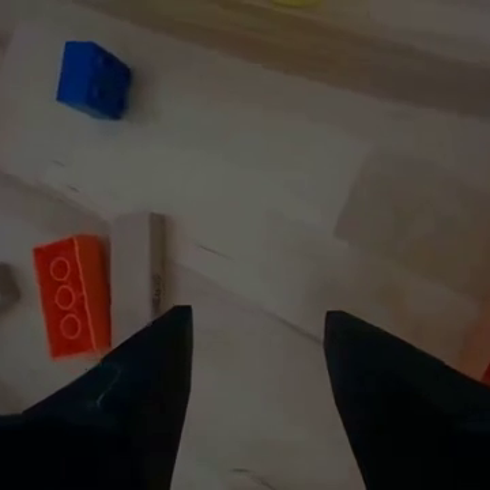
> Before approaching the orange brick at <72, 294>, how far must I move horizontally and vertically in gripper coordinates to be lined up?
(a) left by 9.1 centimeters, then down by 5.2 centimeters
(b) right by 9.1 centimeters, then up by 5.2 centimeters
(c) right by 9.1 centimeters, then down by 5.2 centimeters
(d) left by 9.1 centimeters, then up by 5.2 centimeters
a
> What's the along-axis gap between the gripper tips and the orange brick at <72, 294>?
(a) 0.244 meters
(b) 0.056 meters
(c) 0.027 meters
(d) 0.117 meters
d
